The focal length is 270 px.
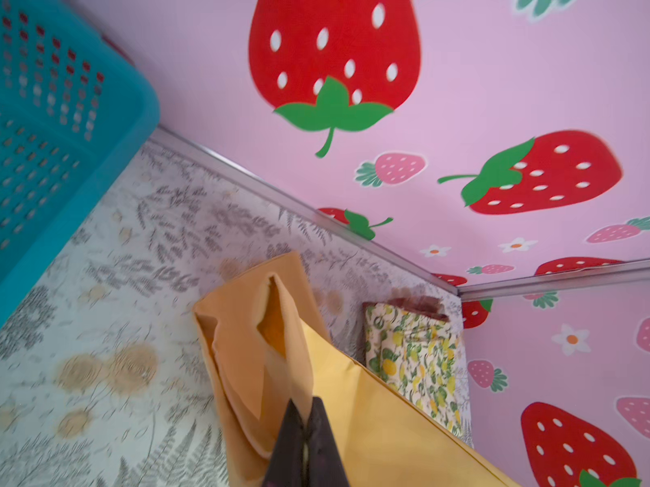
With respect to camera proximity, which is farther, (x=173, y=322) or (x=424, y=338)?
(x=424, y=338)

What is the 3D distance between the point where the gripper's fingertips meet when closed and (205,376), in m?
0.257

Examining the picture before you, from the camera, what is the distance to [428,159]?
0.381 m

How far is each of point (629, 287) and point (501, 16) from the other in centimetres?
64.8

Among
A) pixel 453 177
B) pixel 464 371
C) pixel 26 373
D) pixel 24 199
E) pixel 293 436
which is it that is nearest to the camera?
pixel 293 436

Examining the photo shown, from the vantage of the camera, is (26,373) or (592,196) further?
(592,196)

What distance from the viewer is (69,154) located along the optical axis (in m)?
0.254

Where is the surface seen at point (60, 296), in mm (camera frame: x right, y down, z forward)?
(-243, 45, 230)

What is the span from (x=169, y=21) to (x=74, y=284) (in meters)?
0.244

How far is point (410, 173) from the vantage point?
0.406m

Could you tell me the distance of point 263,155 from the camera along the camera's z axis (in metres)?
0.390

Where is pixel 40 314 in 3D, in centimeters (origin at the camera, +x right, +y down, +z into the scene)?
(-25.0, 5.8, 21.8)

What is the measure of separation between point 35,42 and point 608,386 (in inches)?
37.74

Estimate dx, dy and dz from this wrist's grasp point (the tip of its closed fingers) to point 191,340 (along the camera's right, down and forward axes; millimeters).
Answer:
(-145, 48, 204)

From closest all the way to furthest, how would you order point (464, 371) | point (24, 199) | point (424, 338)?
1. point (24, 199)
2. point (424, 338)
3. point (464, 371)

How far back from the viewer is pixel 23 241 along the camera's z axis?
0.218 m

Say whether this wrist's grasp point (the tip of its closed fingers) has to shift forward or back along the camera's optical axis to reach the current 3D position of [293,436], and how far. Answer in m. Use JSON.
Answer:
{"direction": "back", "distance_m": 0.020}

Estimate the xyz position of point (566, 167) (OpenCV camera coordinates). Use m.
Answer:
(0.309, -0.090, 0.378)

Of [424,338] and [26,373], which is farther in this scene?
[424,338]

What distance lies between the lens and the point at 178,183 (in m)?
0.328

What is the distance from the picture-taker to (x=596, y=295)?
62.9 cm

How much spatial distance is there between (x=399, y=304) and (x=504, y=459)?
444 millimetres

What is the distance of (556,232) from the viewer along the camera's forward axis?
519 millimetres

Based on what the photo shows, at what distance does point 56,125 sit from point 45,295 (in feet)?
0.494

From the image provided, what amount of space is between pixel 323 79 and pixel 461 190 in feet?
0.874

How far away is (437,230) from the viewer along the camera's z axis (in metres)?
0.544

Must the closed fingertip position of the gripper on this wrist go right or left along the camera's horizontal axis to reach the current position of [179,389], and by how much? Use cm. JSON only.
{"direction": "left", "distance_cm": 14.9}
